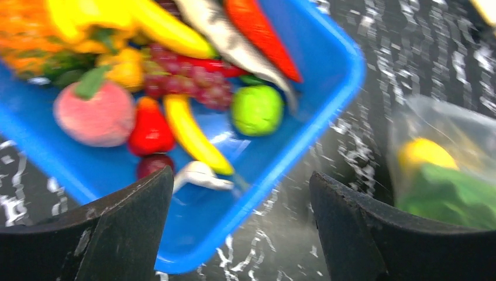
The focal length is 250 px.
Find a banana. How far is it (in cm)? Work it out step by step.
Location: (159, 24)
Edges: (159, 43), (177, 19)
Size in the image = √((177 - 159)² + (43 - 19)²) = 30 px
True size ≈ 3.5 cm
Depth = focal length × true size / size in the image = 250 × 3.5 / 30 = 29.2 cm
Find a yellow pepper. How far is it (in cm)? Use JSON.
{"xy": [100, 17], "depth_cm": 23.6}
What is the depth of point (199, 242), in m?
0.245
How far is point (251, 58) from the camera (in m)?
0.317
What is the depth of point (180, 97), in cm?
33.1
